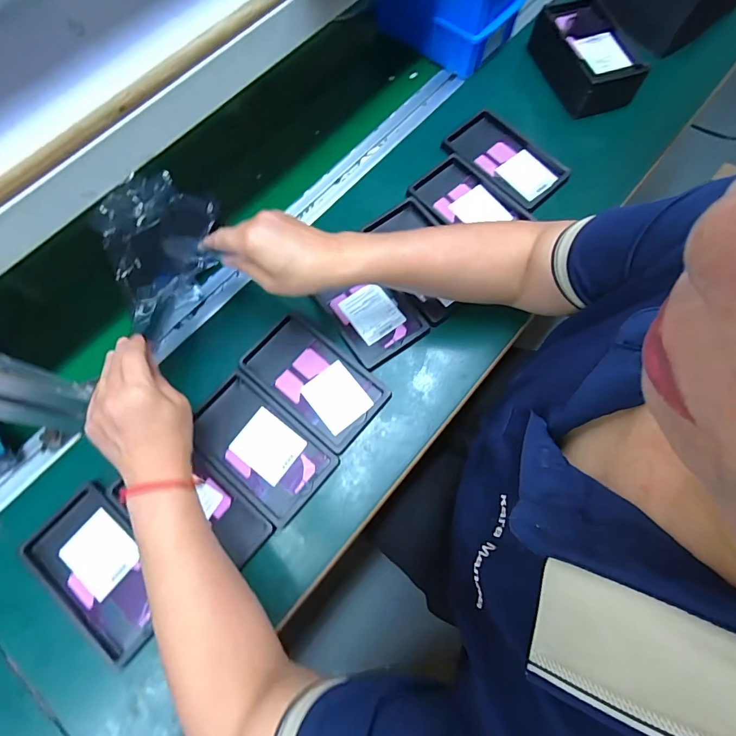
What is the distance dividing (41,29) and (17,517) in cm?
45.0

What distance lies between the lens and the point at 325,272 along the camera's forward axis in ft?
1.206

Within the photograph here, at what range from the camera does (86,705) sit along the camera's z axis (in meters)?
0.380

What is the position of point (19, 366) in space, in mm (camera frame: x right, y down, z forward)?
(-318, -1, 370)

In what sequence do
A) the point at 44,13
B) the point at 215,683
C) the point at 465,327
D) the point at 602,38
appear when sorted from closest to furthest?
1. the point at 215,683
2. the point at 44,13
3. the point at 465,327
4. the point at 602,38

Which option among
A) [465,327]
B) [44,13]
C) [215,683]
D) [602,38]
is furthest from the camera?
[602,38]

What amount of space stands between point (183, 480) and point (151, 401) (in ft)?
0.235

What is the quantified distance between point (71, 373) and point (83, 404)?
0.056 m

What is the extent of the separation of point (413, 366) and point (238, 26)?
14.06 inches

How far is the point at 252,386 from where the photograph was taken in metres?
0.460

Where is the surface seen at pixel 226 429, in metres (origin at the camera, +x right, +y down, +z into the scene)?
(-0.157, 0.068, 0.448)

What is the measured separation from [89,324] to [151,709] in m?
0.750

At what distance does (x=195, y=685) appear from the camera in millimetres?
283

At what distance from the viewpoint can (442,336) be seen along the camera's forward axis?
488 mm

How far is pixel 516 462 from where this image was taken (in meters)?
0.272

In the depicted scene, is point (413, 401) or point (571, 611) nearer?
point (571, 611)

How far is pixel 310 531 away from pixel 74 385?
0.298 meters

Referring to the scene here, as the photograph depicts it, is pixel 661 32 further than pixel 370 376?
Yes

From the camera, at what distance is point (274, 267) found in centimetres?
35.9

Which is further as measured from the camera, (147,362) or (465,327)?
(465,327)

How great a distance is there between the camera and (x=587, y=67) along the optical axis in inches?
21.87

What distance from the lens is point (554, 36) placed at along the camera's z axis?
58.1 centimetres

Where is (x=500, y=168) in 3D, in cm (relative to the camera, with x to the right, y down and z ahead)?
(18.3, -27.5, 55.8)
